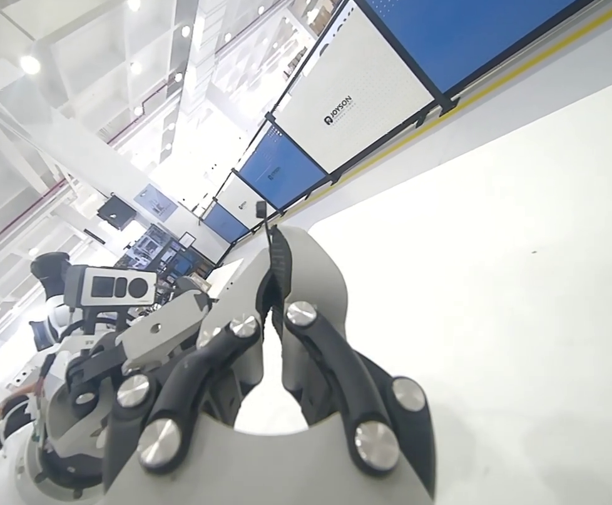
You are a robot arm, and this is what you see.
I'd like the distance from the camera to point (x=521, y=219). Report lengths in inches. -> That's 11.3 in.
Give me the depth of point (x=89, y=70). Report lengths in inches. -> Approximately 140.4 in.
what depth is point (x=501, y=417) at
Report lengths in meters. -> Estimated at 0.201 m.
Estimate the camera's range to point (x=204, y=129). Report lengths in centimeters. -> Roughly 558.7 cm from the viewpoint.
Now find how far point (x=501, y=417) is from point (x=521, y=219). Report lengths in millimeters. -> Somewhere around 187 mm.
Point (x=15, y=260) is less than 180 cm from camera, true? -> No
